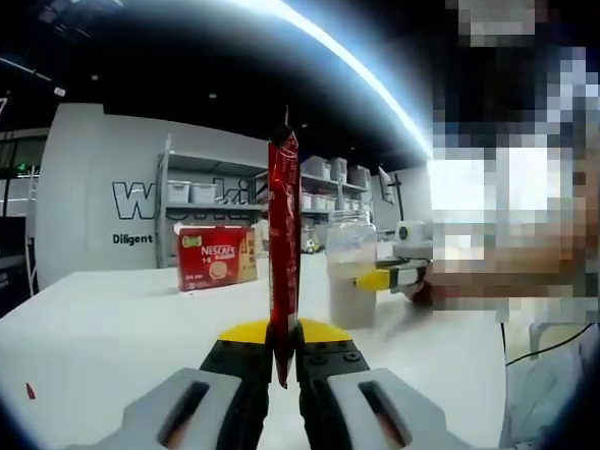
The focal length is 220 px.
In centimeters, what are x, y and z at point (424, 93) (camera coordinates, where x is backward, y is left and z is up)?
(-241.9, -194.7, 200.4)

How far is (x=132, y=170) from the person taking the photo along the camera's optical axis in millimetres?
1997

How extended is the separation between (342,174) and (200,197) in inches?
113.82

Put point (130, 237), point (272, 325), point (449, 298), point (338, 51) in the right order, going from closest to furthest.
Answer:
1. point (272, 325)
2. point (449, 298)
3. point (338, 51)
4. point (130, 237)

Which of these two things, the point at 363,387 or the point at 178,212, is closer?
the point at 363,387

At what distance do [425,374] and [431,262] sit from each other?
0.20 meters

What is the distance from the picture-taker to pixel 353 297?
0.917ft

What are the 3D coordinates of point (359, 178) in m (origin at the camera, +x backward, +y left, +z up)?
(-4.908, -1.415, 1.098)

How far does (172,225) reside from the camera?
2364 mm

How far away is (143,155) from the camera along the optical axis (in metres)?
2.09

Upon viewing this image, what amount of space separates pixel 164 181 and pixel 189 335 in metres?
2.02

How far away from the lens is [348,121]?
334.1 cm

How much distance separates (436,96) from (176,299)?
3.88 meters

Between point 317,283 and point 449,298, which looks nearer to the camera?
point 449,298

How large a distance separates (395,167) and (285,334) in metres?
5.98

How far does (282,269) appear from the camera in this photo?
0.09m

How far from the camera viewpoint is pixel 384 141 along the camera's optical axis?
412.3 cm

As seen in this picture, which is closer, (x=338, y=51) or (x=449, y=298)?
(x=449, y=298)

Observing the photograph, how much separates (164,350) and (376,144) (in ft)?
15.88

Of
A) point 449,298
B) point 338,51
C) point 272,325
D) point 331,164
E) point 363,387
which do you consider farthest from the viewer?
point 331,164

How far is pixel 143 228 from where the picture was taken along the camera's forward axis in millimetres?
2096

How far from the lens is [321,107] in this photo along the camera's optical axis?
9.477 feet

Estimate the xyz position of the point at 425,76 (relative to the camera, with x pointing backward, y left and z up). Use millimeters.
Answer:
(-2052, -1777, 2031)
